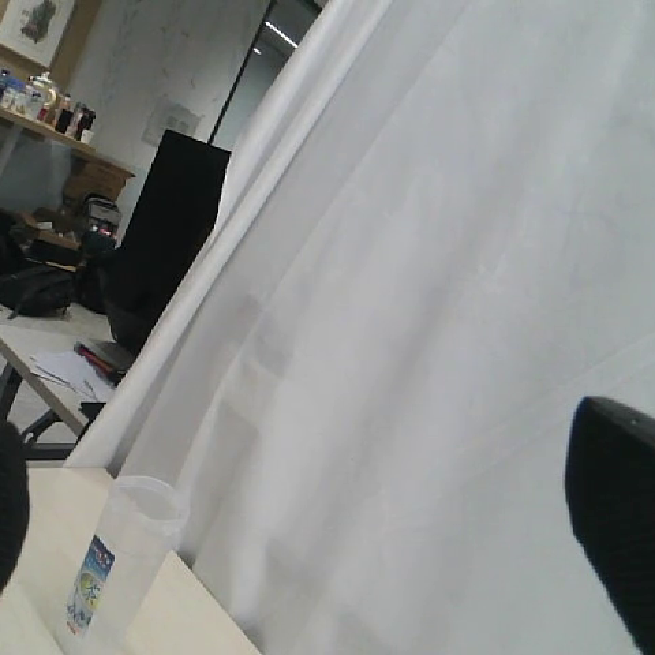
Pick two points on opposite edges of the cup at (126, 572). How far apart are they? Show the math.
Real size ≈ 7.0 cm
Edge pixels: (86, 556), (151, 582)
Size in pixels = √((151 − 86)² + (582 − 556)²) = 70 px
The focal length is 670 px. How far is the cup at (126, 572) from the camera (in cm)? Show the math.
Depth = focal length × real size / size in pixels = 670 × 7.0 / 70 = 67.0 cm
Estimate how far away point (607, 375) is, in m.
0.66
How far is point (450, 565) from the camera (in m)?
0.72
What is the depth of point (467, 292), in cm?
75.0
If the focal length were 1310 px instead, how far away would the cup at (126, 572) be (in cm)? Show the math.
Depth = focal length × real size / size in pixels = 1310 × 7.0 / 70 = 131.0 cm
